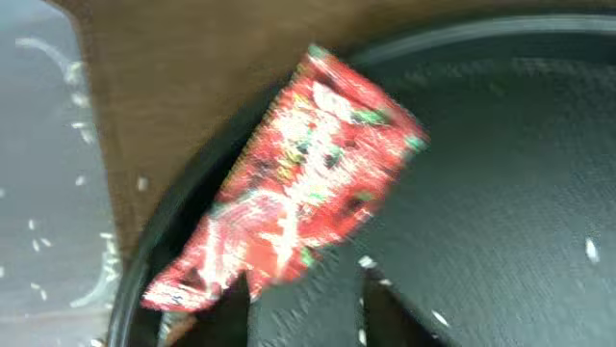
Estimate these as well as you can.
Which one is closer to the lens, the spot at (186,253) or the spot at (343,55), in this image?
That's the spot at (343,55).
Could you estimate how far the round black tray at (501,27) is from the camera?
Its depth is about 5 in.
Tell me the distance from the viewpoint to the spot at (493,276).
It's roughly 6 in from the lens.
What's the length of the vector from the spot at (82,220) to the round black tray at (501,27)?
About 9 in, straight-line.
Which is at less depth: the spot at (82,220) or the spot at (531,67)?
It's the spot at (531,67).
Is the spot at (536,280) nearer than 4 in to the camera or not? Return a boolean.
False
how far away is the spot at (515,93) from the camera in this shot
Depth: 5 in.
